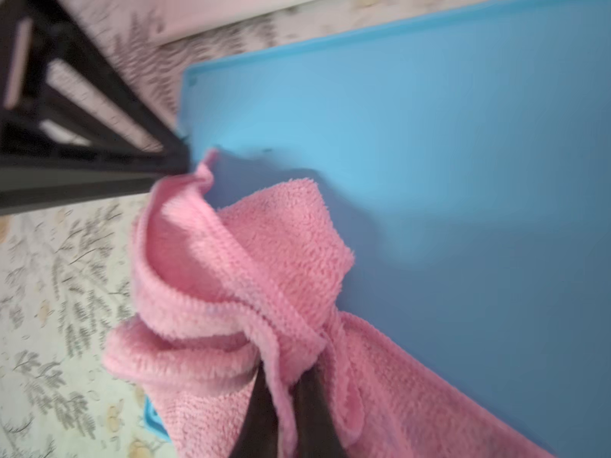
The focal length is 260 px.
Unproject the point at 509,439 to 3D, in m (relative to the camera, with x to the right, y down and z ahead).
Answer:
(0.070, 0.067, 0.095)

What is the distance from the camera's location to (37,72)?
8.1cm

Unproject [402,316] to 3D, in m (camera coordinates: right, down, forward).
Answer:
(0.039, 0.033, 0.108)

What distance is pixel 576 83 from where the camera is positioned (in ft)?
0.341

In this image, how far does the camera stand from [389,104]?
0.114 m

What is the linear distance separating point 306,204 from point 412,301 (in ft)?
0.185

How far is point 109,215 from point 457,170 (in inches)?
8.91

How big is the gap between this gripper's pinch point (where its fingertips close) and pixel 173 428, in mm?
59

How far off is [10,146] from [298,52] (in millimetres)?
117

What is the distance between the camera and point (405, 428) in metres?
0.095

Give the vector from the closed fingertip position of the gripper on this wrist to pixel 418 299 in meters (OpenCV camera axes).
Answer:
(0.052, -0.024, 0.011)

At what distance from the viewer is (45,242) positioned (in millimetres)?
204

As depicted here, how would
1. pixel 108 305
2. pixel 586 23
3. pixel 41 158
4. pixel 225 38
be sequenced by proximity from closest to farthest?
1. pixel 41 158
2. pixel 586 23
3. pixel 225 38
4. pixel 108 305

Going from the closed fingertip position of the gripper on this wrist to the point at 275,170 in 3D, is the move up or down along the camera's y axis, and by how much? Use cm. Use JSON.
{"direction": "up", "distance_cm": 7.6}

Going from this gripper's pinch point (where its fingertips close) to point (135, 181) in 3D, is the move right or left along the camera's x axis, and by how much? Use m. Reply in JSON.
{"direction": "left", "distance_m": 0.077}

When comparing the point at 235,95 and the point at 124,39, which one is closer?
the point at 235,95

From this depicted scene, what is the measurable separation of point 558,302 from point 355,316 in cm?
7.0

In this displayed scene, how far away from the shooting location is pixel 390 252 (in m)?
0.110

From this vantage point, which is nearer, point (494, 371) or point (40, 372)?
point (494, 371)

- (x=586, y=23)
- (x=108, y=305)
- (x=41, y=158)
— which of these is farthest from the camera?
(x=108, y=305)

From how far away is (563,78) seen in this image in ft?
0.343

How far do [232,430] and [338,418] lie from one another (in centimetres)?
4.8

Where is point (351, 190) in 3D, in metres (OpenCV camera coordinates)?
(0.020, -0.016, 0.114)

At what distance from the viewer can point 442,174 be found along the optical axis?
108 mm

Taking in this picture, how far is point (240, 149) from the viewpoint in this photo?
0.426ft

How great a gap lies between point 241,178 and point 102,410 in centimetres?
19.3
